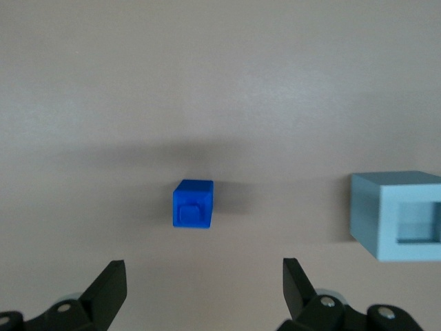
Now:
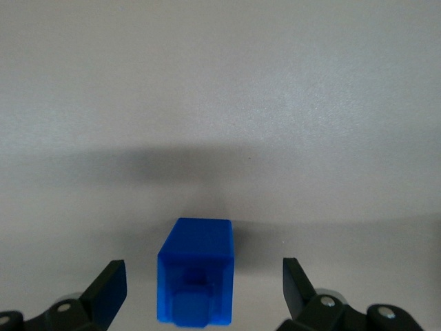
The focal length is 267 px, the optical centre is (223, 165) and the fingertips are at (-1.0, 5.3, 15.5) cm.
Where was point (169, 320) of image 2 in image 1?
[179, 224]
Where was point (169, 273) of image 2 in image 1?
[179, 200]
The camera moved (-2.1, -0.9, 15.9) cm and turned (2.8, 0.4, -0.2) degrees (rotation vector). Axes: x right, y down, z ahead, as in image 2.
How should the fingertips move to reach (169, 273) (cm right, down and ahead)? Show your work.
Same point in image 1: (179, 200)
Lens distortion: small
With the camera's turn undone = (179, 200) rotated by (-2.8, -0.4, 0.2) degrees = (177, 213)
Disparity in y = 213 - 273 = -60 px
Pixels from centre = 213 - 165 = 48 px
Depth = (focal length * move down - pixels from centre * move ahead) / disparity = (267 * (-0.9) - 48 * 15.9) / (-60) = (-240.3 - 763.2) / (-60) = -1003.5 / (-60) = 16.7 cm
Right of the camera = (x - centre x) * depth / focal length = (169 - 223) * 16.7 / 267 = -3.4 cm
Down from the camera = (y - centre y) * depth / focal length = (273 - 165) * 16.7 / 267 = 6.8 cm
From the fingertips = (right, down, depth) - fingertips = (-3.4, 6.8, 16.7) - (-1.0, 5.3, 15.5) = (-2.4, 1.5, 1.2) cm
Would the fingertips close on that exact spot? maybe
